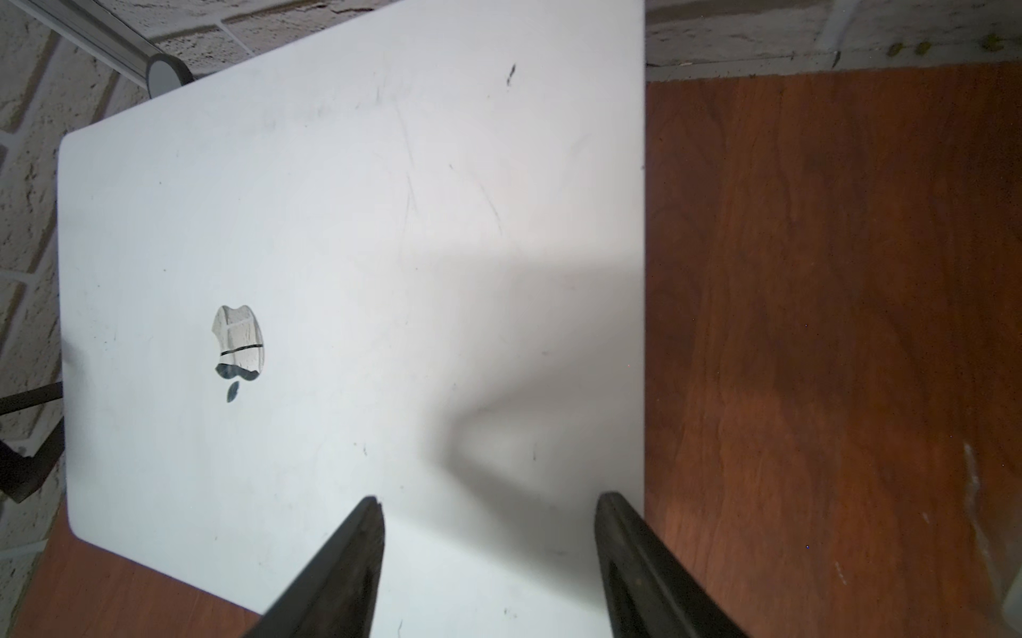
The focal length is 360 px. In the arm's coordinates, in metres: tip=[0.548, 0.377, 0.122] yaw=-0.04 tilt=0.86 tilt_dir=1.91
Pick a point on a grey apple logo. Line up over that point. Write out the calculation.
Grey apple logo: at (236, 326)
Spot straight below the gripper: (519, 507)
Error right in the image ≈ -0.115 m
Error up in the image ≈ 0.059 m
Image right, in the arm's axes = (cos(yaw), sin(yaw)) = (cos(-0.04), sin(-0.04)) = (0.999, -0.040)
Image up, in the arm's axes = (-sin(yaw), cos(yaw)) = (0.040, 0.999)
Move = error right × image right + error up × image up = -0.115 × (0.999, -0.040) + 0.059 × (0.040, 0.999) = (-0.113, 0.064) m
New position = tip + move = (0.548, 0.377) + (-0.113, 0.064) = (0.435, 0.441) m
Length of the move = √((-0.113)² + 0.064²) = 0.130 m
Lined up before the move (within 0.02 m)? 0.130 ≥ 0.02, so no
